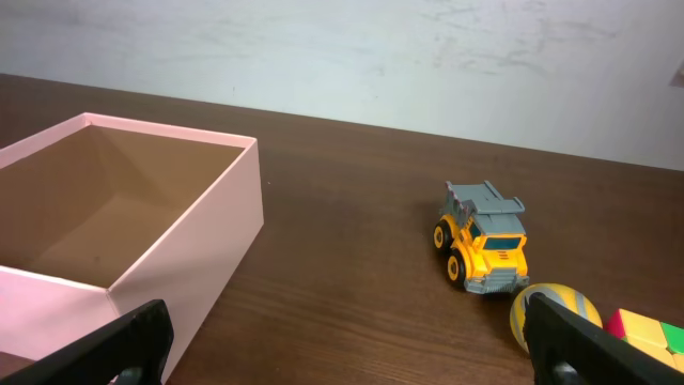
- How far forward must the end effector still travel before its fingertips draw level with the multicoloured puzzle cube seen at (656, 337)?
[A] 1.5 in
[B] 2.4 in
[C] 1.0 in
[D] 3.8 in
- D
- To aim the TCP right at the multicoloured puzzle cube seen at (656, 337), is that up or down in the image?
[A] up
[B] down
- B
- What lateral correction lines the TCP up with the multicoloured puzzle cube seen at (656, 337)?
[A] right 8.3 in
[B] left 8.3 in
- A
